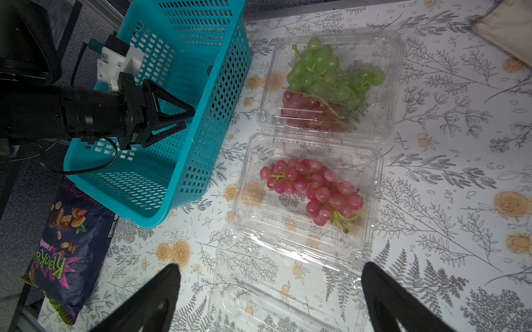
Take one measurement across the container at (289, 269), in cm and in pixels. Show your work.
Actual size ≈ 21.1 cm
Edges: (241, 172), (378, 191)
Size in the image = √((378 - 241)² + (191 - 172)²) = 138 px
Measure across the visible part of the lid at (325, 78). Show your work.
Actual size ≈ 21.2 cm
Edges: (268, 70), (397, 89)
Size in the image = √((397 - 268)² + (89 - 70)²) = 130 px
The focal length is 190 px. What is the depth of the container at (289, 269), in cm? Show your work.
Depth = focal length × actual size / size in the image = 190 × 21.1 / 138 = 29.1 cm
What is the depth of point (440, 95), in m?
0.253
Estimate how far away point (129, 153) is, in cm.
39.9
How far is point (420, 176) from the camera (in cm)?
24.3
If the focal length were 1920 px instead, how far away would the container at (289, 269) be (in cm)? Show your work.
Depth = focal length × actual size / size in the image = 1920 × 21.1 / 138 = 293.6 cm
